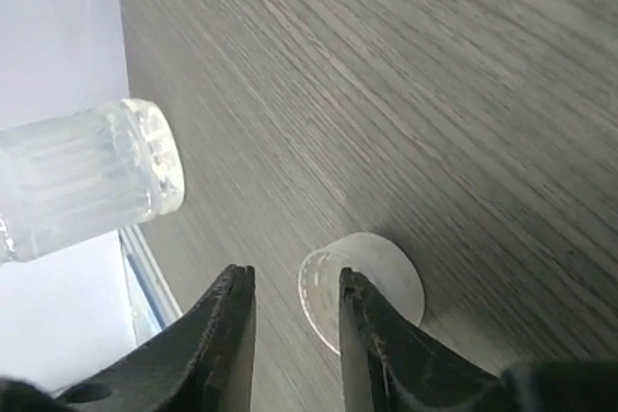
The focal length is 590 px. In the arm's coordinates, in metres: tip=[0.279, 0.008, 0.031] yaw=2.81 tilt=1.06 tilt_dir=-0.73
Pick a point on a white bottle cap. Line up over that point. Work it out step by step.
White bottle cap: at (392, 267)
Going straight down, the gripper lands at: (311, 281)
Error right in the image ≈ 0.014 m
Error up in the image ≈ 0.007 m
Image right, in the arm's axes = (cos(yaw), sin(yaw)) = (cos(2.81), sin(2.81)) = (-0.946, 0.326)
Image up, in the arm's axes = (-sin(yaw), cos(yaw)) = (-0.326, -0.946)
Move = error right × image right + error up × image up = 0.014 × (-0.946, 0.326) + 0.007 × (-0.326, -0.946) = (-0.016, -0.002) m
New position = tip + move = (0.279, 0.008) + (-0.016, -0.002) = (0.263, 0.006) m
Distance to move = √((-0.016)² + (-0.002)²) = 0.016 m
Lined up before moving (within 0.02 m)? 0.016 < 0.02, so yes
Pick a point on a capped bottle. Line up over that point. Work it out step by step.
Capped bottle: at (6, 202)
Going straight down, the gripper lands at: (311, 281)
Error right in the image ≈ -0.160 m
Error up in the image ≈ -0.037 m (as if seen from straight overhead; perspective puts the point's pixel above the landing spot)
Image right, in the arm's axes = (cos(yaw), sin(yaw)) = (cos(2.81), sin(2.81)) = (-0.946, 0.326)
Image up, in the arm's axes = (-sin(yaw), cos(yaw)) = (-0.326, -0.946)
Move = error right × image right + error up × image up = -0.160 × (-0.946, 0.326) + (-0.037) × (-0.326, -0.946) = (0.163, -0.017) m
New position = tip + move = (0.279, 0.008) + (0.163, -0.017) = (0.442, -0.009) m
Distance to move = √(0.163² + (-0.017)²) = 0.164 m
Lined up before moving (within 0.02 m)? 0.164 ≥ 0.02, so no
